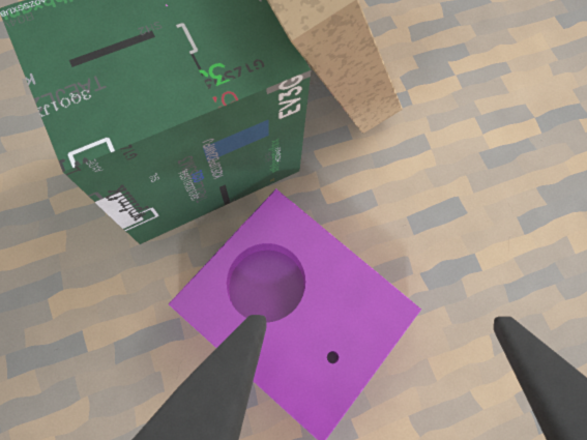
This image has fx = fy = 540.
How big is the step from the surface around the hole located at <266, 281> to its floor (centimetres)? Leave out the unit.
1.3
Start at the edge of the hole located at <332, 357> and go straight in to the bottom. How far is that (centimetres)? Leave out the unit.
0.7
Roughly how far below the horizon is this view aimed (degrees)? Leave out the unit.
75
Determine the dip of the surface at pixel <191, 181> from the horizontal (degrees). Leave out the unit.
90
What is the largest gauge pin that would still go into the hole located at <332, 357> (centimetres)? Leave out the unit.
0.4
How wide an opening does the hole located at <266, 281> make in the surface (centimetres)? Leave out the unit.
3.0
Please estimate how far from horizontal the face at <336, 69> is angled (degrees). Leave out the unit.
90
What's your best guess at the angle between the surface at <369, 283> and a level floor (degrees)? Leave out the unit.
0
